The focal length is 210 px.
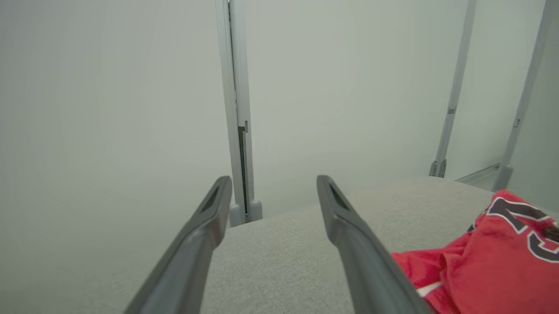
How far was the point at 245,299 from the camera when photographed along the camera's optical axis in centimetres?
23.0

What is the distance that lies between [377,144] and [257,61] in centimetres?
58.4

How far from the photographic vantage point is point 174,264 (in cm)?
6.0

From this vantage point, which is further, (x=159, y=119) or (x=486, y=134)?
(x=486, y=134)

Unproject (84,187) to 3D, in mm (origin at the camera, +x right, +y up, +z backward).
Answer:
(-477, -49, -503)

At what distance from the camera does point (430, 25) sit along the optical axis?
78.7 centimetres

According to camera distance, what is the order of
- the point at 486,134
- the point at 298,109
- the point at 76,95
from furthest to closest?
1. the point at 486,134
2. the point at 298,109
3. the point at 76,95

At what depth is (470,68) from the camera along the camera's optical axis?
913 mm

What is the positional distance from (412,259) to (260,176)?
0.51 m

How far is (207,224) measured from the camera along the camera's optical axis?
7.4 cm

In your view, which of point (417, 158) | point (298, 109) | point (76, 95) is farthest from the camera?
point (417, 158)

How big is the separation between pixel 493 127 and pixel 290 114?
1265 millimetres

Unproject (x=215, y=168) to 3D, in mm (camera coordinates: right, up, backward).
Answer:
(-190, -2, -631)

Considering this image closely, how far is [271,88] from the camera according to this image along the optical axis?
624 mm

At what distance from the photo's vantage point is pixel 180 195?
0.61 meters

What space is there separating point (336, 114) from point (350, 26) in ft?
0.90

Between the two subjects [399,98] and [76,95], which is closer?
[76,95]

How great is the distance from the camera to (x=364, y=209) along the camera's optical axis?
16.11 inches

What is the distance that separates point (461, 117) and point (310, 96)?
840 millimetres

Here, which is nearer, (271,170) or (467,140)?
(271,170)

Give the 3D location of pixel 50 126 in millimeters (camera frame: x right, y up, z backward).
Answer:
(-502, 89, -441)

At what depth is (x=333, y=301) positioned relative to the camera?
22.3cm

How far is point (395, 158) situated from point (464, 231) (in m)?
0.68
